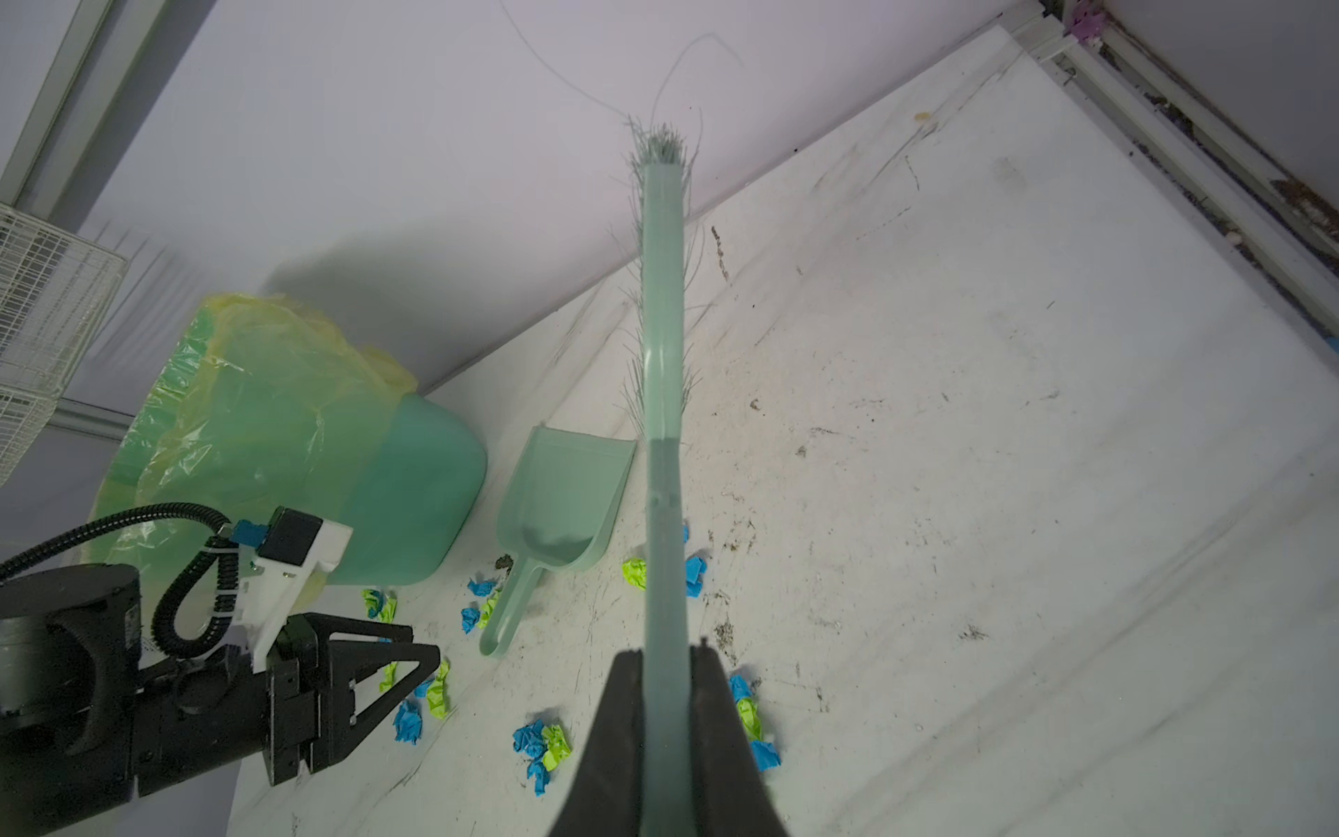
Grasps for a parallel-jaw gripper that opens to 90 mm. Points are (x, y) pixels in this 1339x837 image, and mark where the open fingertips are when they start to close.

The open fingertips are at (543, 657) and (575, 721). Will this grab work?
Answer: No

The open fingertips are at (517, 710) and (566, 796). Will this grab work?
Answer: Yes

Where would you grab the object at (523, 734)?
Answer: [[525, 714], [561, 780]]

